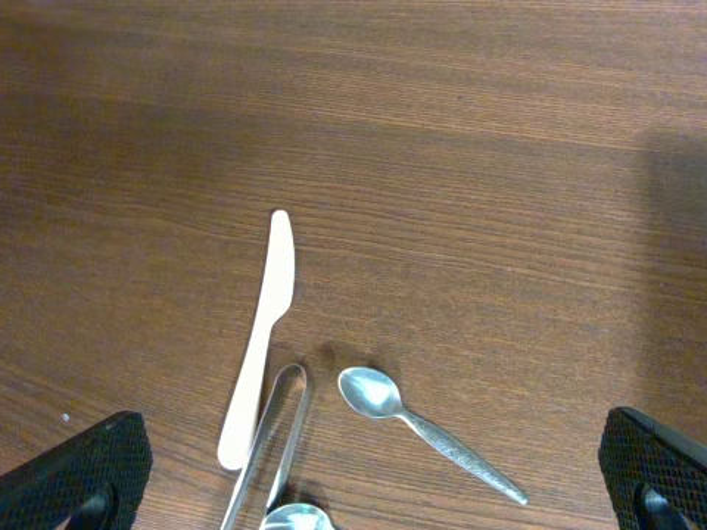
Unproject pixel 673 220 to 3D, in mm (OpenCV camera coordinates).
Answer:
(216, -30, 308)

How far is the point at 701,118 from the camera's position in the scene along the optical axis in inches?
12.79

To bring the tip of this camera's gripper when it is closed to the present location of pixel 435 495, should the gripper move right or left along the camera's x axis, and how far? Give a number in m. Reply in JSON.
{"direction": "right", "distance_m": 0.046}

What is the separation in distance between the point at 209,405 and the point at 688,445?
11.99 inches

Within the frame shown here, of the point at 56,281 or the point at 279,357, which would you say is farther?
the point at 56,281

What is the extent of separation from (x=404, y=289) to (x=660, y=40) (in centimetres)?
27.3

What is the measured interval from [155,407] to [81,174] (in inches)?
8.08

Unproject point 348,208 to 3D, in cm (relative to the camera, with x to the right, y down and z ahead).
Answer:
(-0.3, -4.2, 35.3)

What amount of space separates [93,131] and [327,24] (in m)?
0.218

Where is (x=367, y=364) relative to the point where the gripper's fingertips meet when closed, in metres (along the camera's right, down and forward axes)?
(0.005, 0.032, 0.222)

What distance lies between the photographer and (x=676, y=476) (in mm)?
70

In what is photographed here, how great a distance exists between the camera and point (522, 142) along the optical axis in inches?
13.53

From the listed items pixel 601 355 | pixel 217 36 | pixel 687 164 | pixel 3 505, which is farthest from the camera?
pixel 217 36

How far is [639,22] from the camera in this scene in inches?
13.98

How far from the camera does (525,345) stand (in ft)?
0.993

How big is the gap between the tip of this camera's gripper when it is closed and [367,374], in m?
0.216

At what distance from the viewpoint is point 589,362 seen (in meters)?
0.293

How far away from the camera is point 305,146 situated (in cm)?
37.5

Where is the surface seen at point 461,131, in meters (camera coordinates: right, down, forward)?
(0.081, -0.100, 0.354)

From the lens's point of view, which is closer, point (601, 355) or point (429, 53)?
point (601, 355)

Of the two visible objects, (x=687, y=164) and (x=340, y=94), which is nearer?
(x=687, y=164)

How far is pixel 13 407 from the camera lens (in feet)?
1.159

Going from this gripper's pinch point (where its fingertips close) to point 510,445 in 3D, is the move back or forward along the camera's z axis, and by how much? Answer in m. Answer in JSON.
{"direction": "forward", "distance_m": 0.192}

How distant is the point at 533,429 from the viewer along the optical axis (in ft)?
0.944

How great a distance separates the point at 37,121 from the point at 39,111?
0.035 feet

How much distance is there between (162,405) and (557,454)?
26.0 centimetres

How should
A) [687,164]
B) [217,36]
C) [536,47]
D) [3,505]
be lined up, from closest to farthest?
[3,505], [687,164], [536,47], [217,36]
